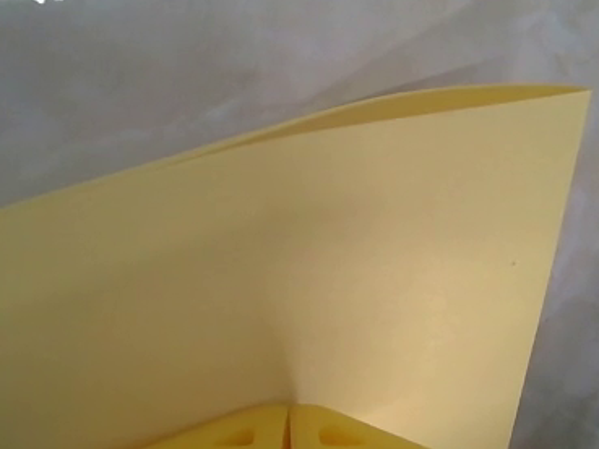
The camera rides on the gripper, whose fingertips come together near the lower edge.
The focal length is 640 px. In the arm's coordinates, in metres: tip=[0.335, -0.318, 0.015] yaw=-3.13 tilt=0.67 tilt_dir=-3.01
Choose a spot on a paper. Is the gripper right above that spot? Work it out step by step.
Paper: pixel (348, 260)
Going straight down, the gripper lands at: (287, 434)
Error right in the picture ≈ 0.008 m
Error up in the picture ≈ 0.027 m
Picture right, in the arm's axes = (cos(yaw), sin(yaw)) = (cos(-3.13), sin(-3.13)) = (-1.000, -0.012)
Picture up, in the arm's axes = (-sin(yaw), cos(yaw)) = (0.012, -1.000)
Move = error right * picture right + error up * picture up = 0.008 * (-1.000, -0.012) + 0.027 * (0.012, -1.000) = (-0.008, -0.027) m
Target = tip + move = (0.335, -0.318) + (-0.008, -0.027) = (0.327, -0.345) m
Distance to move = sqrt((-0.008)^2 + (-0.027)^2) = 0.028 m
Lined up (within 0.02 m)? 0.028 >= 0.02, so no
